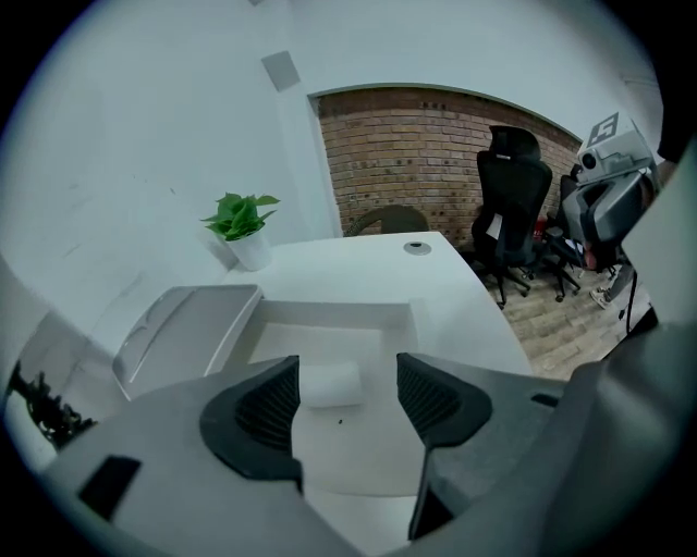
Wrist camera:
camera-to-open drawer at x=327, y=317 distance: 20.5cm
camera-to-point at x=265, y=345 distance: 20.2cm
camera-to-point at x=456, y=205 distance: 118.2cm
